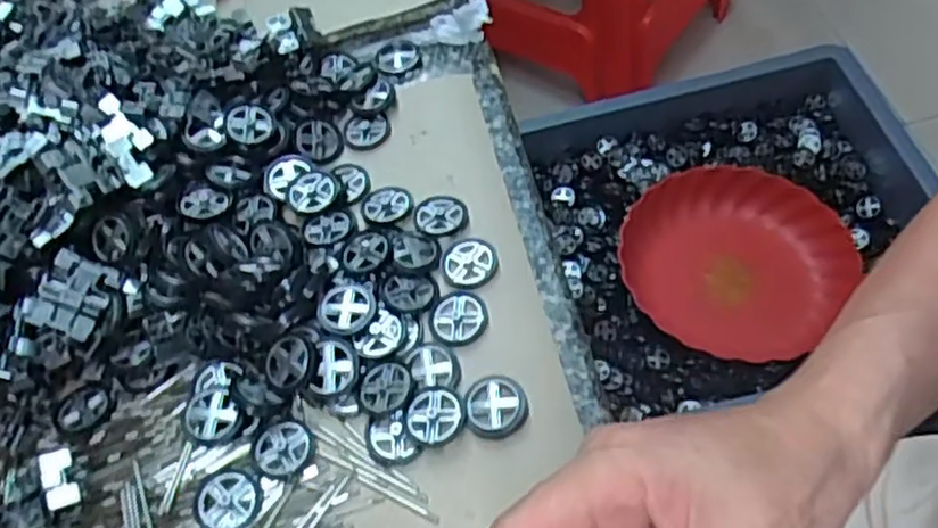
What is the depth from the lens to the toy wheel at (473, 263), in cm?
39.6
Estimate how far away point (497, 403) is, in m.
0.35
